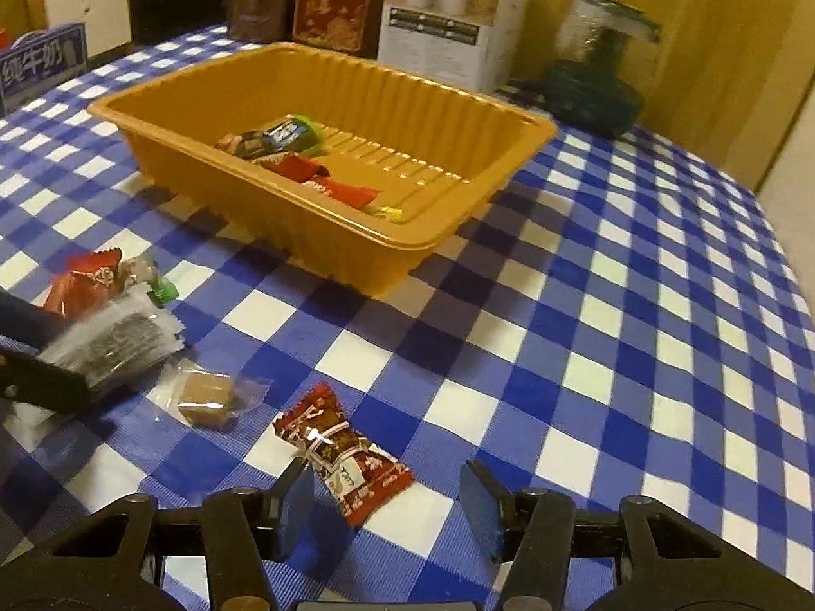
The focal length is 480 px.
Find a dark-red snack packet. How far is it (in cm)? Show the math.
Pixel: (356, 471)
Edges: (301, 399), (383, 503)
Size in pixels = sqrt((383 - 301)^2 + (503 - 399)^2) = 132 px
Actual size ≈ 5.2 cm
Distance from the camera = focal length * actual size / size in pixels = 480 * 5.2 / 132 = 18.9 cm
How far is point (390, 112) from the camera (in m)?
0.356
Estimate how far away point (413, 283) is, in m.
0.267
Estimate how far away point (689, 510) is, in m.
0.193
